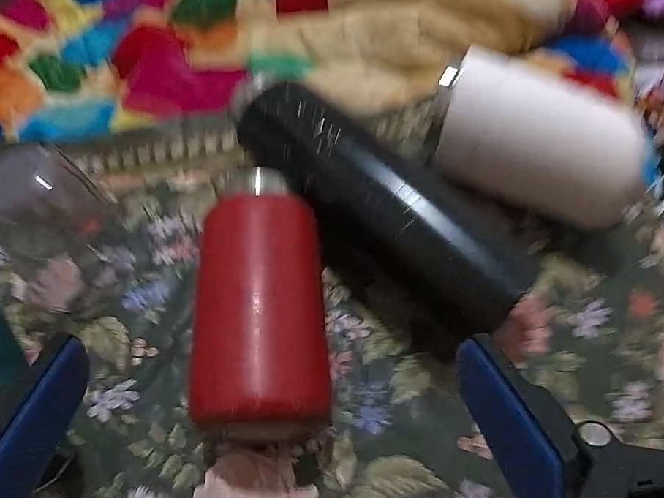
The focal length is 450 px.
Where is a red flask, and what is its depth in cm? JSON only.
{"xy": [260, 375], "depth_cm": 16.1}
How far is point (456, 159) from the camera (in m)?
0.249
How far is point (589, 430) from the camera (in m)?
0.063
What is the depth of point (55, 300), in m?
0.247
